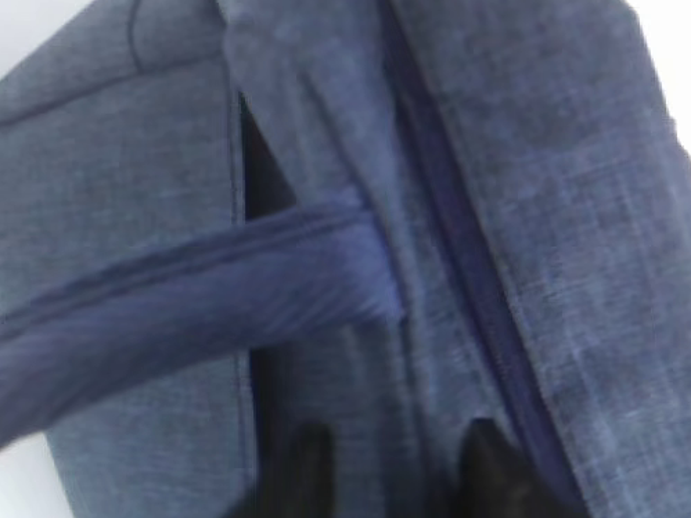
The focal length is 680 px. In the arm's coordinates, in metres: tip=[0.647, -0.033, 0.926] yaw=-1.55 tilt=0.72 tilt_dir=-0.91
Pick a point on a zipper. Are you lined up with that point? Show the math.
Zipper: pixel (463, 244)
Spot straight below the gripper: (400, 491)
Error right in the image: about 0.002 m
Error up in the image: about 0.042 m
Image right, in the arm's axes = (cos(yaw), sin(yaw)) = (cos(-1.55), sin(-1.55)) = (0.021, -1.000)
Image up, in the arm's axes = (-sin(yaw), cos(yaw)) = (1.000, 0.021)
Move = error right * image right + error up * image up = 0.002 * (0.021, -1.000) + 0.042 * (1.000, 0.021) = (0.042, -0.001) m
Goal = tip + move = (0.647, -0.033) + (0.042, -0.001) = (0.689, -0.034) m
Length of the move = sqrt(0.042^2 + (-0.001)^2) = 0.042 m
Lined up (within 0.02 m)? 0.042 >= 0.02, so no
